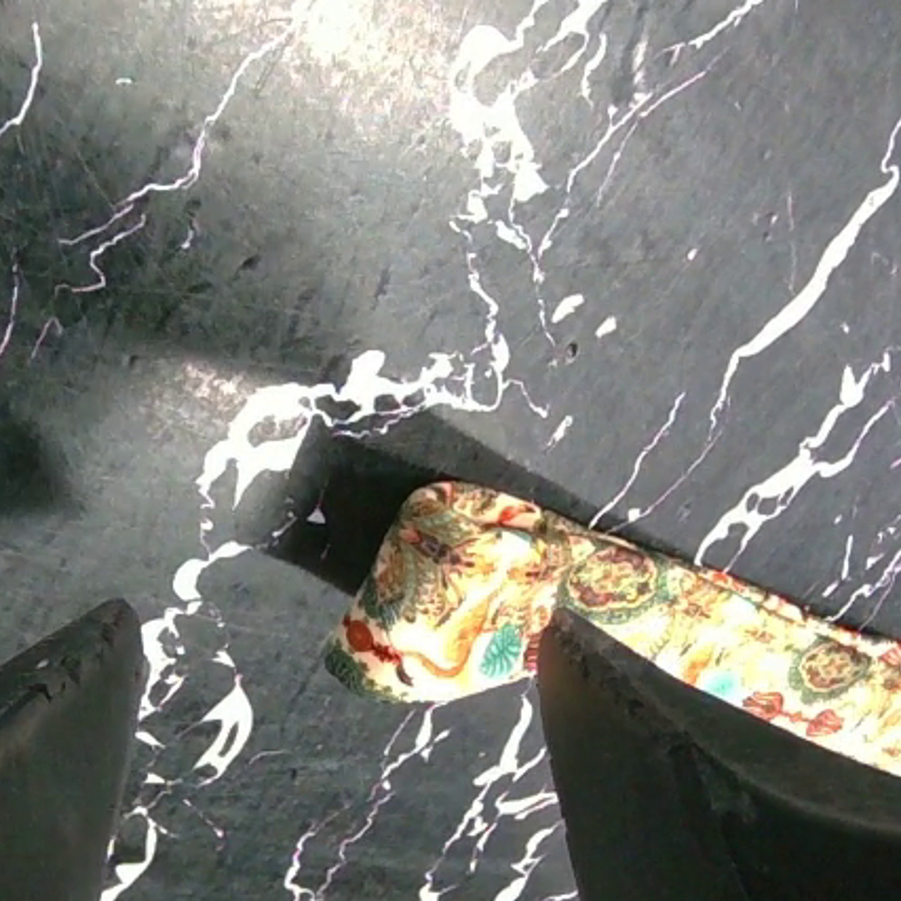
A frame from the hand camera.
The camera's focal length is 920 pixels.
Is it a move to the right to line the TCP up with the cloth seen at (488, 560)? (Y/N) Y
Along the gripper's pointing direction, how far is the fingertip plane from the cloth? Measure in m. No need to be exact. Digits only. 0.02
